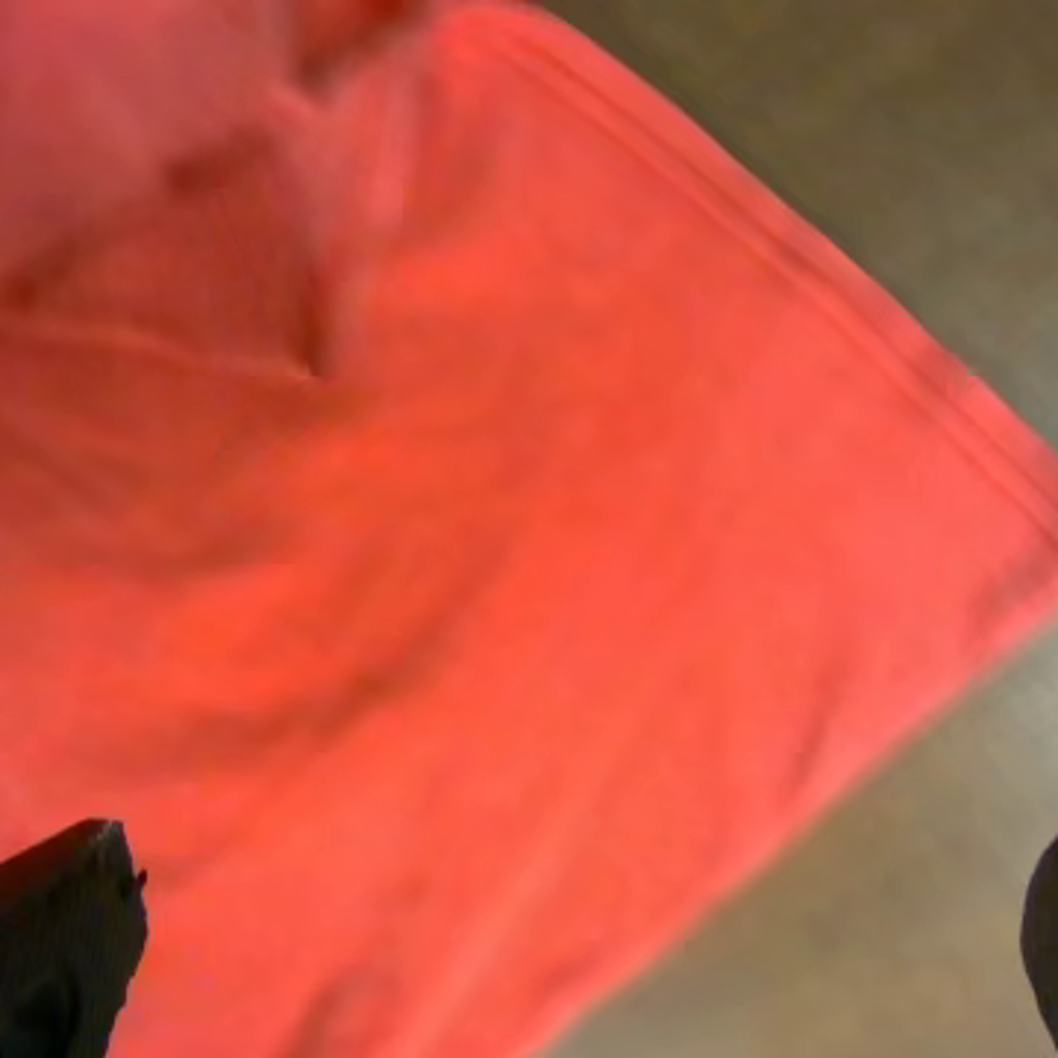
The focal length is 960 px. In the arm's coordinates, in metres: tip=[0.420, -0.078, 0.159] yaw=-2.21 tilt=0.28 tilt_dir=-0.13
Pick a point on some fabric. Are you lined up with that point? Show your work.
Fabric: at (377, 509)
Going straight down, the gripper lands at: (673, 547)
Gap right in the picture ≈ -0.082 m
Gap up in the picture ≈ 0.008 m
Picture right, in the arm's axes = (cos(yaw), sin(yaw)) = (cos(-2.21), sin(-2.21)) = (-0.597, -0.803)
Picture up, in the arm's axes = (-sin(yaw), cos(yaw)) = (0.803, -0.597)
Move = gap right × picture right + gap up × picture up = -0.082 × (-0.597, -0.803) + 0.008 × (0.803, -0.597) = (0.055, 0.061) m
Target = tip + move = (0.420, -0.078) + (0.055, 0.061) = (0.475, -0.017) m
Distance to move = √(0.055² + 0.061²) = 0.082 m
Lined up (within 0.02 m)? 0.082 ≥ 0.02, so no
